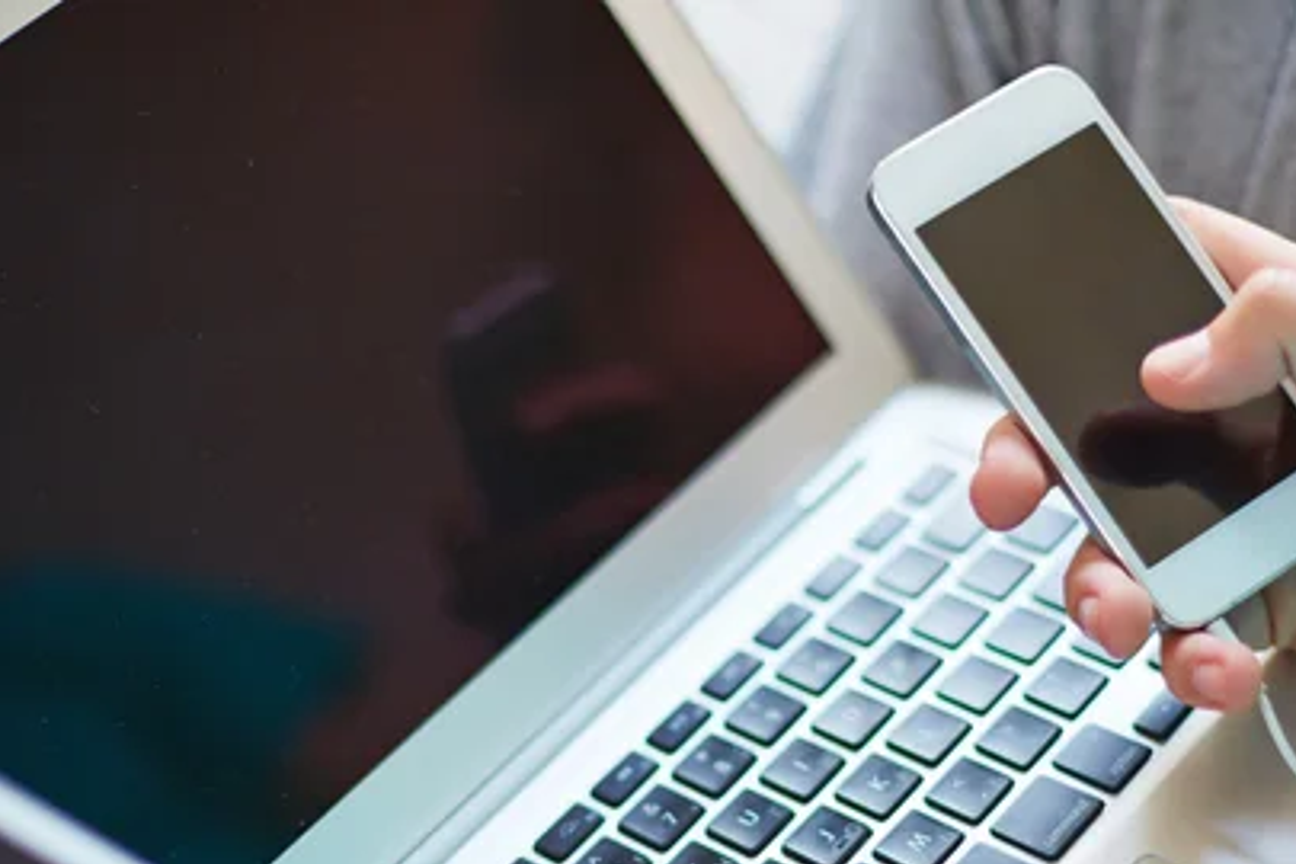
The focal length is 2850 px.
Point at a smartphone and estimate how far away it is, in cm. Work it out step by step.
Location: (1089, 331)
Endpoints: (955, 120), (1268, 580)
Span in the image = sqrt((1268 - 955)**2 + (580 - 120)**2) = 556 px
Physical span ~ 12.5 cm
Distance from the camera = focal length * physical span / span in the image = 2850 * 12.5 / 556 = 64.1 cm
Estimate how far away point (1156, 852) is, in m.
0.623
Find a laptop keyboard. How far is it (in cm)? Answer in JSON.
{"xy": [798, 846], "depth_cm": 63.4}
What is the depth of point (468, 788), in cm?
66.1
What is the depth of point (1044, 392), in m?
0.636
